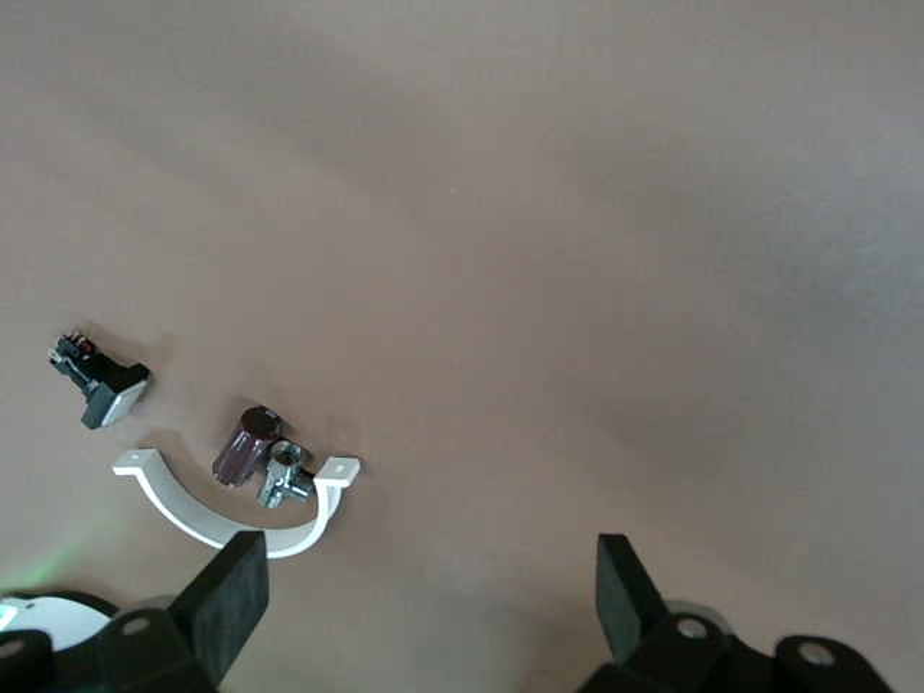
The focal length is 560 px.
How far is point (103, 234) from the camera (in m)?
0.356
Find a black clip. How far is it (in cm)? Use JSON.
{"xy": [98, 383], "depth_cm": 38.7}
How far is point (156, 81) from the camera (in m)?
0.303
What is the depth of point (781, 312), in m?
0.302
